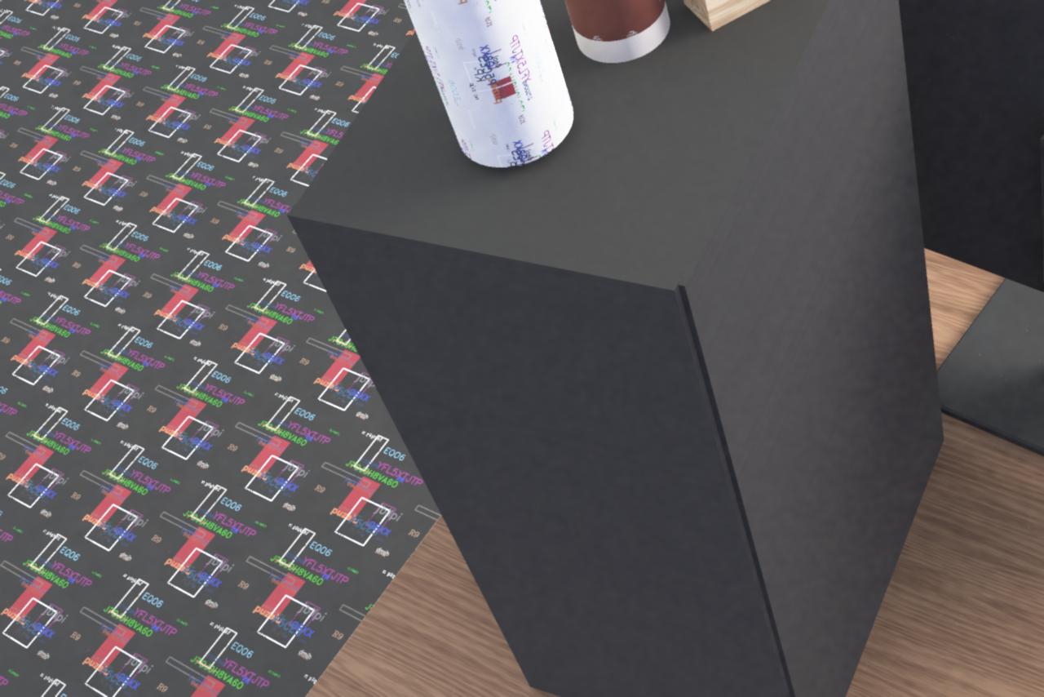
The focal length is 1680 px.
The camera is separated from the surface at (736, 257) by 0.83 meters.
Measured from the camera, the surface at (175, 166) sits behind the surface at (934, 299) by 1.36 meters.
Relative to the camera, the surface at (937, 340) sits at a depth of 1.37 meters.
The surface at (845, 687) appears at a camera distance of 1.19 meters.
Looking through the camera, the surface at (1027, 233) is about 1.23 meters away.
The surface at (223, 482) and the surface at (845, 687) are 1.29 meters apart.
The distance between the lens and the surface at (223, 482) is 2.31 meters.
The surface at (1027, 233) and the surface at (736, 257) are 0.48 meters apart.
